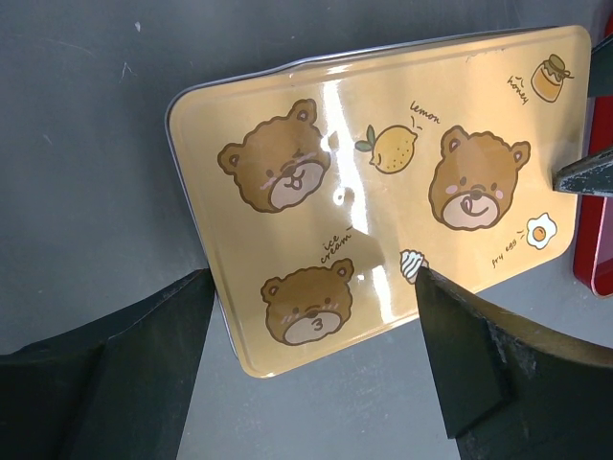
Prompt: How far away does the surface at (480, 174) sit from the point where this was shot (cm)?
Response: 17.1 cm

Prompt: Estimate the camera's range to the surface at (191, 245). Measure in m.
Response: 0.185 m

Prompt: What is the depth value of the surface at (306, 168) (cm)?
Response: 14.3 cm

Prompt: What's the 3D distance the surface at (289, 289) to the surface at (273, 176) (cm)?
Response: 4.8 cm

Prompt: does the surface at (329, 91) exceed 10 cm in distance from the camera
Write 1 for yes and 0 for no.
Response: 1

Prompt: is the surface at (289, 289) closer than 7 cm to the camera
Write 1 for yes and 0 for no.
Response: 0

